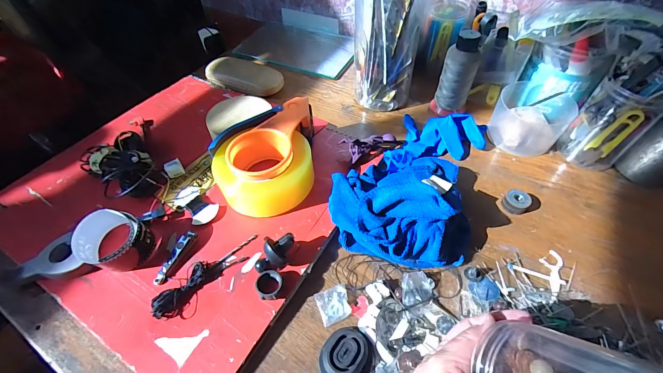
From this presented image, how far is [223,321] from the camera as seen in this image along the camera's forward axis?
295 mm

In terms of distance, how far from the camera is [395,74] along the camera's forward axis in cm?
48.2

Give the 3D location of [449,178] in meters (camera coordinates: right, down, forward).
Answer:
(0.152, -0.010, 0.389)

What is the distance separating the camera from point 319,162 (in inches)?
17.61

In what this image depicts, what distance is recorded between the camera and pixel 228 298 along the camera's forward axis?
309mm

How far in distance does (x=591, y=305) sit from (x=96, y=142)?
26.36 inches

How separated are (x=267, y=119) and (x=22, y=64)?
946mm

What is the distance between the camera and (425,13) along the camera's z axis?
51.7 cm

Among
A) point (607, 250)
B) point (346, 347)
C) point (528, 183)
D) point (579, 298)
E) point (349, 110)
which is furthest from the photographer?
point (349, 110)

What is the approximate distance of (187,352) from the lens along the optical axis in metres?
0.278

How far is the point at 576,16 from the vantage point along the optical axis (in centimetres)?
36.3

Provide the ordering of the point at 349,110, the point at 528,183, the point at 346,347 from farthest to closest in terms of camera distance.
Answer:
the point at 349,110, the point at 528,183, the point at 346,347

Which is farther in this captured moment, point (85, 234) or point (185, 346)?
point (85, 234)

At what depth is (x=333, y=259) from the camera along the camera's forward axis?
0.349 m

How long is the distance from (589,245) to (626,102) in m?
0.171

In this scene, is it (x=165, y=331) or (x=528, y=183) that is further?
(x=528, y=183)

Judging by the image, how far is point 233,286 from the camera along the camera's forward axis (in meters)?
0.318

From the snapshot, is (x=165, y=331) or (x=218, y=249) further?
(x=218, y=249)

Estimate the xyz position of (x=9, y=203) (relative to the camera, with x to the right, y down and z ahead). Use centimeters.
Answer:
(-41.2, 2.2, 38.7)

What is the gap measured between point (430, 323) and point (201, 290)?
0.237 metres

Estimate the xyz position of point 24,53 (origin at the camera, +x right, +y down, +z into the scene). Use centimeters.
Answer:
(-88.7, -38.5, 87.3)

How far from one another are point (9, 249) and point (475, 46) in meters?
0.665

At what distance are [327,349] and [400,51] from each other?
414mm
